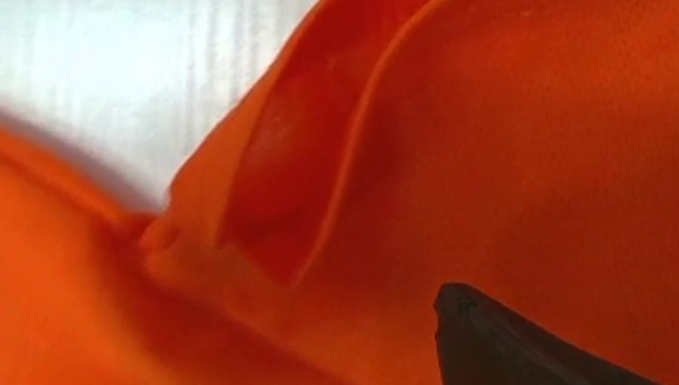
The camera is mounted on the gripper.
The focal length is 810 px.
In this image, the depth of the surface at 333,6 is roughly 16 centimetres.
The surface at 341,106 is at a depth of 17 centimetres.
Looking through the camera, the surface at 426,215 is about 17 centimetres away.
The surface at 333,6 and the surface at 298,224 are 5 centimetres apart.
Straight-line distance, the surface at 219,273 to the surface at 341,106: 5 centimetres.
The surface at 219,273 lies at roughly 18 centimetres from the camera.
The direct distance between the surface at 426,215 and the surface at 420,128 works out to 2 centimetres.
